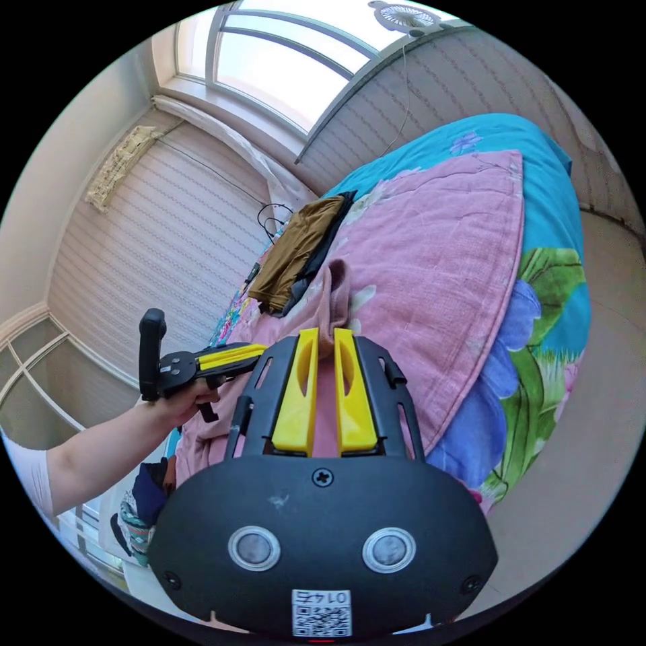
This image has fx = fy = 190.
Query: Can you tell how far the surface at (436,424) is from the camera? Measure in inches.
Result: Approximately 4in.
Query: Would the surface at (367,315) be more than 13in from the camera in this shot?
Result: nope
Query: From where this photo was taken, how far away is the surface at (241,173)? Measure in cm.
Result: I'd estimate 159cm.
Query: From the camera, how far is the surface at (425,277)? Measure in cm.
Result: About 16cm.
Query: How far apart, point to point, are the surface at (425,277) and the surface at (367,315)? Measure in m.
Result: It's about 0.07m.
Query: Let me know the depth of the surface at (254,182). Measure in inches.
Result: About 67in from the camera.
